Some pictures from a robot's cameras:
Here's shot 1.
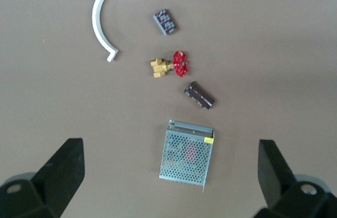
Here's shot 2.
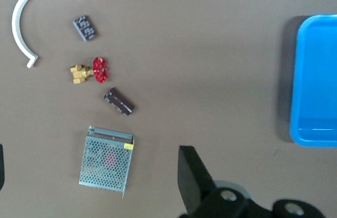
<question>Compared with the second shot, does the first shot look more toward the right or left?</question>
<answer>Left.</answer>
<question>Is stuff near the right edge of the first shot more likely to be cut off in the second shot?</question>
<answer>No.</answer>
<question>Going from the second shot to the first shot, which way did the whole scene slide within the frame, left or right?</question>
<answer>Right.</answer>
